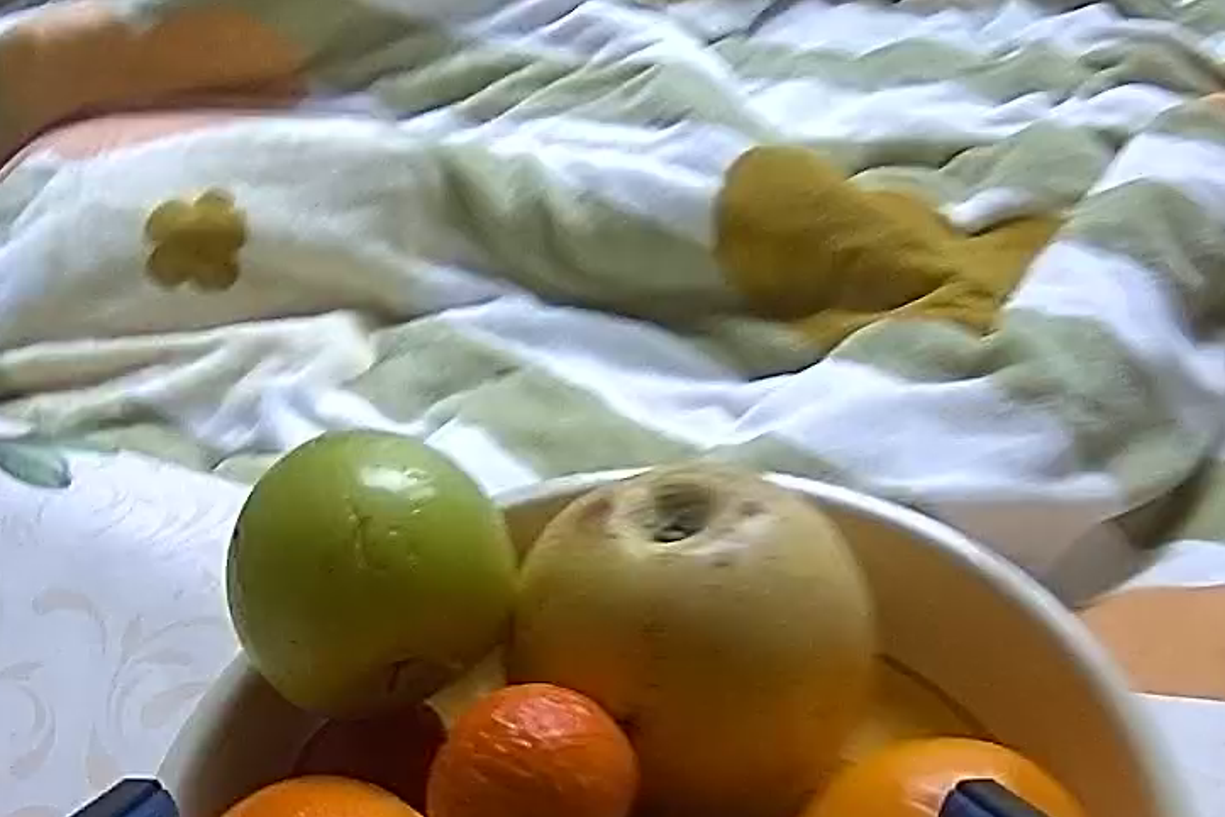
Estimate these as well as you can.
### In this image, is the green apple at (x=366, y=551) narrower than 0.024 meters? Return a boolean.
false

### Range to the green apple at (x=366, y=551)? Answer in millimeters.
Roughly 217 millimeters.

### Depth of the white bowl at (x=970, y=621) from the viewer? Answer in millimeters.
The camera is 247 millimeters from the white bowl at (x=970, y=621).

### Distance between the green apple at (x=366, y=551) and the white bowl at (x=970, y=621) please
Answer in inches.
Approximately 4.8 inches.

